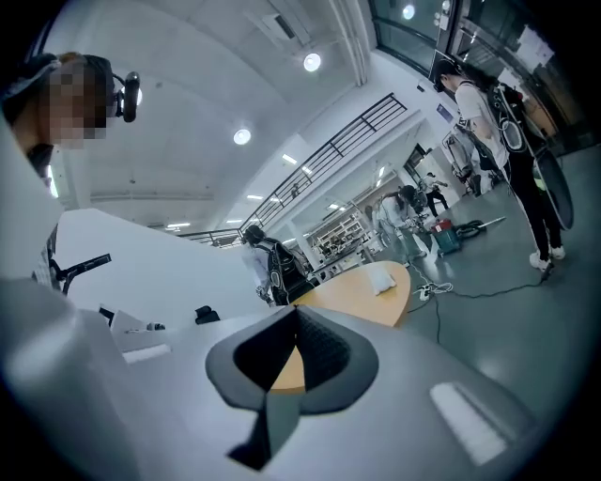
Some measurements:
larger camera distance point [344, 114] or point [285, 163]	Point [285, 163]
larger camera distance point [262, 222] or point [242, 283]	Point [262, 222]
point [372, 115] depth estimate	3.01 m
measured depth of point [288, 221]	4.65 m
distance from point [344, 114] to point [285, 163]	2.84 m
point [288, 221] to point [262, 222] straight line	1.36 m
